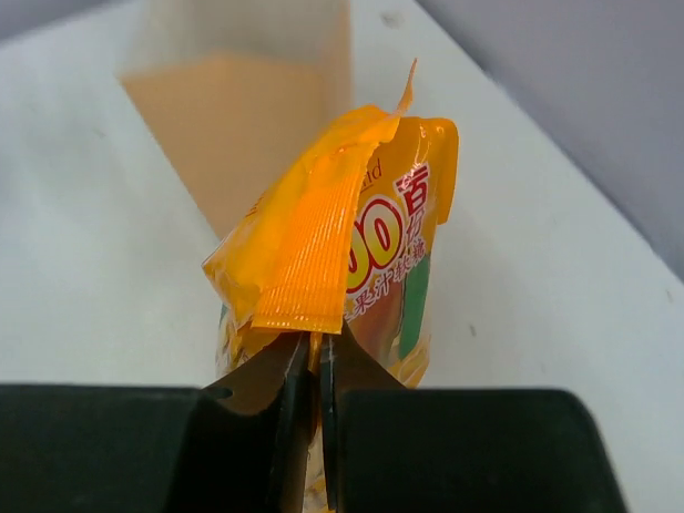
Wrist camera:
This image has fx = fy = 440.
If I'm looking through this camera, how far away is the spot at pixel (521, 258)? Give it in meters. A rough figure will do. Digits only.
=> 0.47
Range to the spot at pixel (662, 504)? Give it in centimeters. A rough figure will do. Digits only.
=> 36
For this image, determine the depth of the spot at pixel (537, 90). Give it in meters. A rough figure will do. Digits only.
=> 0.54
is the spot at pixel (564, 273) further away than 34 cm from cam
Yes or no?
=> Yes.
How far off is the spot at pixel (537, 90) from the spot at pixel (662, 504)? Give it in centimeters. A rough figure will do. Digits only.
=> 45
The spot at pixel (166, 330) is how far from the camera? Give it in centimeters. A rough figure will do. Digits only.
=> 45
